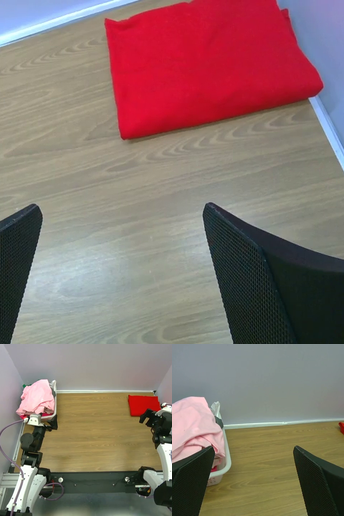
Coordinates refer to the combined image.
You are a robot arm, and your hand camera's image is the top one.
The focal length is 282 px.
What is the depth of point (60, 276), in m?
0.36
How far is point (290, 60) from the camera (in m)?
0.36
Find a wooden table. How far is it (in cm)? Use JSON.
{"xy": [45, 142], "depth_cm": 43.1}
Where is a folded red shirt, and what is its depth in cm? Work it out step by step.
Position in the image: (208, 60)
Edges: (111, 80), (296, 40)
Span in the image = √((296 - 111)² + (80 - 40)²) = 189 px
Physical span ≈ 25.6 cm
Depth = focal length · physical span / span in the image = 282 · 25.6 / 189 = 38.2 cm
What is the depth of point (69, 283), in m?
0.35
